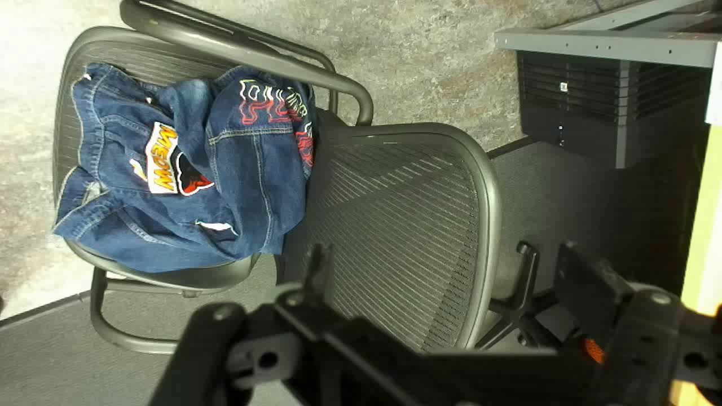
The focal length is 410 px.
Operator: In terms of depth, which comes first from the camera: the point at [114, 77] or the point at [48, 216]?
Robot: The point at [114, 77].
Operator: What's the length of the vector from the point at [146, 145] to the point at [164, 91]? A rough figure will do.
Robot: Approx. 102 millimeters.
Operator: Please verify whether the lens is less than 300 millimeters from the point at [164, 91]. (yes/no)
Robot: No.
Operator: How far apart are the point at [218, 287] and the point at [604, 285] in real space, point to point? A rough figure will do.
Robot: Approx. 921 millimeters.
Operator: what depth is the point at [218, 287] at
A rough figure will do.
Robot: Approx. 939 millimeters.
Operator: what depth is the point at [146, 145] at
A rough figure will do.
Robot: Approx. 726 millimeters.
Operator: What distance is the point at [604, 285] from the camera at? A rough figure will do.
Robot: Approx. 127 millimeters.
